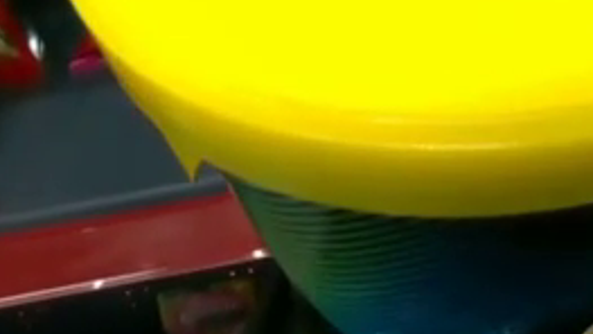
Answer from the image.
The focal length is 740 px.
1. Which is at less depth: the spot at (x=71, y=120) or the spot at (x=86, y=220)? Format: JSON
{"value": "spot at (x=86, y=220)"}
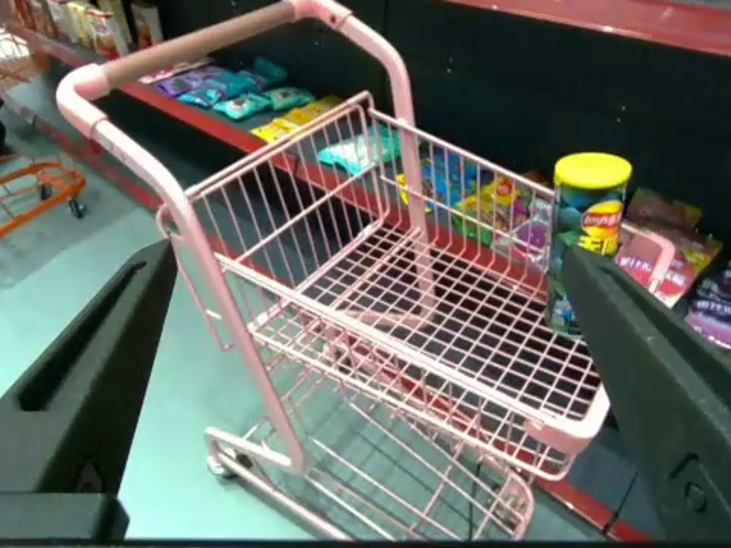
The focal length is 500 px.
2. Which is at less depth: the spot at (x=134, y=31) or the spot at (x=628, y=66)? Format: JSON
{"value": "spot at (x=628, y=66)"}
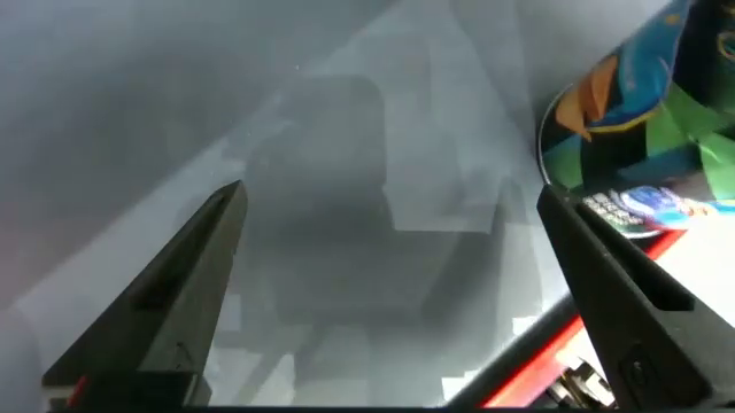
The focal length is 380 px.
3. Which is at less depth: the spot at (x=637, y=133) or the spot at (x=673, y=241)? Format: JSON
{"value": "spot at (x=637, y=133)"}
